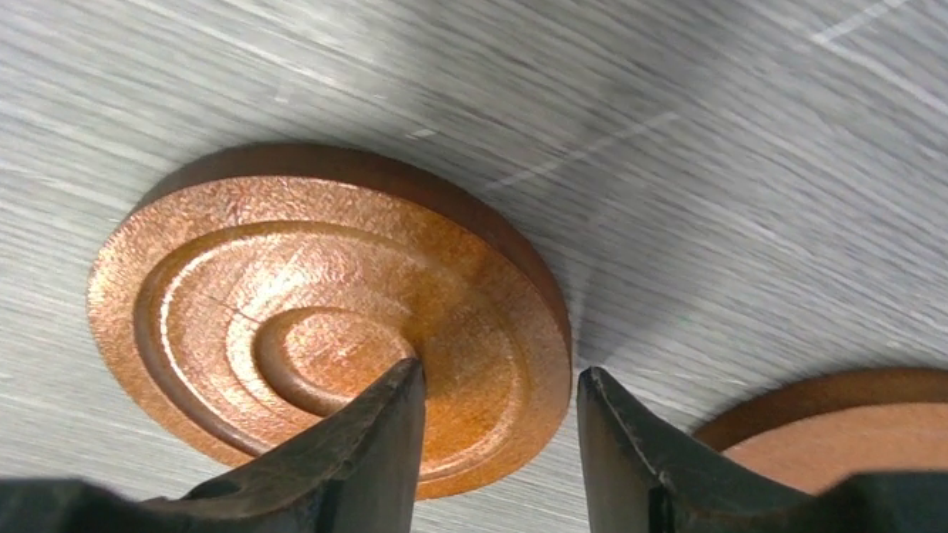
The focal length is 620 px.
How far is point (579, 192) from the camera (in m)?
0.121
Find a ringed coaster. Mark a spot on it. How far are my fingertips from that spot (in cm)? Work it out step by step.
Where the fingertips would meet: pixel (498, 375), depth: about 14.9 cm
Ringed coaster: pixel (303, 265), depth: about 12.3 cm
Ahead = object depth - fingertip depth = 12.3 - 14.9 = -2.6 cm
Right of the fingertips: about -3.9 cm
Down from the fingertips: about -2.5 cm
Distance = sqrt(ahead^2 + right^2 + down^2) = sqrt((-2.6)^2 + (-3.9)^2 + (-2.5)^2) = 5.3 cm
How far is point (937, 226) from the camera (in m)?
0.123
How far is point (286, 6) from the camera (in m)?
0.099
